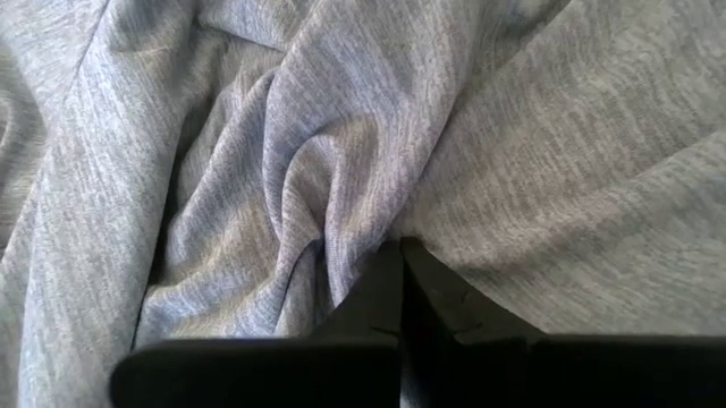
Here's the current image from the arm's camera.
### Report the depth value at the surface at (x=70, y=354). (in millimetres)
Its depth is about 117 millimetres.

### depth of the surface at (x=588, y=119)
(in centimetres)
That's 10.3 centimetres.

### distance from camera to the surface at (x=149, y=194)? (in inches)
I'd estimate 4.8 inches.

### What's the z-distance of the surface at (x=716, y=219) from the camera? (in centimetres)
I'd say 9.2 centimetres.

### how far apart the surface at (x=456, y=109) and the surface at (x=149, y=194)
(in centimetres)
Best guess: 10.4 centimetres.

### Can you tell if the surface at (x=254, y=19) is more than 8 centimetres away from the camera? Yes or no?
Yes.

